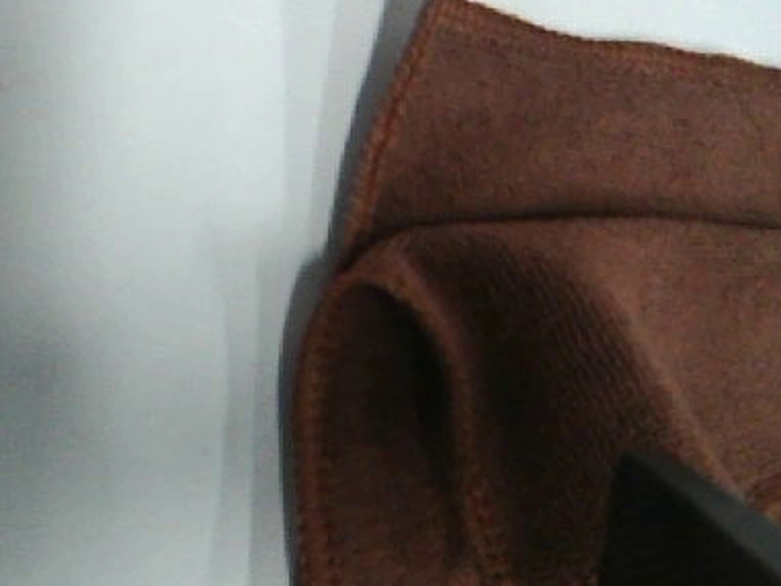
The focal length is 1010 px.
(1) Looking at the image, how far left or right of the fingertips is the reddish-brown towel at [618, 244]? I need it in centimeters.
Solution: 5.9 centimeters to the right
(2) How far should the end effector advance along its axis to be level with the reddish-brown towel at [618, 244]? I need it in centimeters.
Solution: 5.9 centimeters
